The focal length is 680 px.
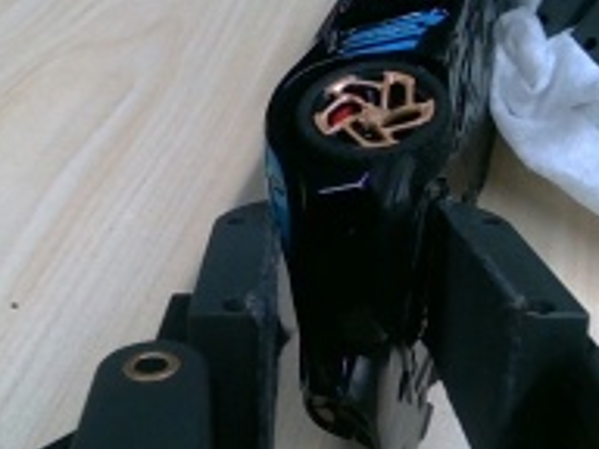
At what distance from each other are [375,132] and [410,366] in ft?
0.107

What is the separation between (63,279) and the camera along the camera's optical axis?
149 millimetres

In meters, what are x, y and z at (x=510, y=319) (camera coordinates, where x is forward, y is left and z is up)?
(0.071, -0.022, -0.010)

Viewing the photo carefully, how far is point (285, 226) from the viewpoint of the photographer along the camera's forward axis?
0.273ft

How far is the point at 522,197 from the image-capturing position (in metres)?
0.176

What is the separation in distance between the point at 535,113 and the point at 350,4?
72 mm

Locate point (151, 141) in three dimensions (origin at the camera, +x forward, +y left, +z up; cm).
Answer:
(17.7, 3.9, 2.2)

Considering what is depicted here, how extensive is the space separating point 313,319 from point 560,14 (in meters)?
0.113

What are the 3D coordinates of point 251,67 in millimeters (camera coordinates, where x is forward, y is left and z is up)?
(200, 14, 47)

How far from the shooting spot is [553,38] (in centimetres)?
15.5

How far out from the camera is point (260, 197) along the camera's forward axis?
16.8 centimetres

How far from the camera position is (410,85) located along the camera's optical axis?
88 millimetres

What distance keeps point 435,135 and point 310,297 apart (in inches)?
0.99

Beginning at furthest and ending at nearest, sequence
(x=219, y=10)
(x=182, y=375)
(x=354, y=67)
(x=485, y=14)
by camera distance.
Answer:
(x=219, y=10)
(x=485, y=14)
(x=354, y=67)
(x=182, y=375)

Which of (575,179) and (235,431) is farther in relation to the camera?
(575,179)

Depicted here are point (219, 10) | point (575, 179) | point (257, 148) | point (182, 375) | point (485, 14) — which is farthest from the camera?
point (219, 10)

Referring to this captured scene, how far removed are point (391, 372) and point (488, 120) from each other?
92 mm

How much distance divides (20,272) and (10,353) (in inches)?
0.78

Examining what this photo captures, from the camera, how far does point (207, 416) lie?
2.44 inches

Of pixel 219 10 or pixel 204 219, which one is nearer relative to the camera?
pixel 204 219

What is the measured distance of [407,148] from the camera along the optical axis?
0.081 meters

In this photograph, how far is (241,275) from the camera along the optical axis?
0.259 feet

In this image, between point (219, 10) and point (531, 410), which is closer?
point (531, 410)
